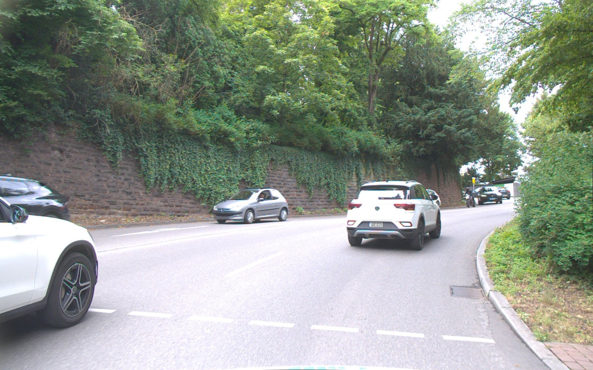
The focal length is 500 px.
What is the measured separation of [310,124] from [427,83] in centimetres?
1026

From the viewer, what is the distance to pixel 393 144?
120 feet

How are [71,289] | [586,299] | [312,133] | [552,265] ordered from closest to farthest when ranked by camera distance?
[71,289], [586,299], [552,265], [312,133]

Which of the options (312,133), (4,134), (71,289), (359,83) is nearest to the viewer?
(71,289)

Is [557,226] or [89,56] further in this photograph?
[89,56]

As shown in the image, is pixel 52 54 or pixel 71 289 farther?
pixel 52 54

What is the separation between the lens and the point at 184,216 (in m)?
21.7

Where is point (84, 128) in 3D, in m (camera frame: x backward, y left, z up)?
(-18.31, 7.98, 1.87)

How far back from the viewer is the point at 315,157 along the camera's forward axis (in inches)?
1188

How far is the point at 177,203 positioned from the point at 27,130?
7424mm

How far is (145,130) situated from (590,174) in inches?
685

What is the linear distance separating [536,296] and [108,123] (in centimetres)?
1632

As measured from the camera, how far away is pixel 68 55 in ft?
58.9

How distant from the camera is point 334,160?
31.6m

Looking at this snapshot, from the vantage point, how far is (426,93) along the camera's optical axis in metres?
38.7

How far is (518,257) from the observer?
846 cm

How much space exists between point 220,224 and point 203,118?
290 inches

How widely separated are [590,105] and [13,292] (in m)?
12.7

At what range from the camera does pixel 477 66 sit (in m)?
23.1

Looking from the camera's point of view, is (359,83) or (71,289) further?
(359,83)

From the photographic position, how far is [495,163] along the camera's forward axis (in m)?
77.1

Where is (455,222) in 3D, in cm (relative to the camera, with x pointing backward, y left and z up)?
(-1876, -579, -144)

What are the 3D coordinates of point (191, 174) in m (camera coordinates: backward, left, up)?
(-22.92, 5.03, 0.31)
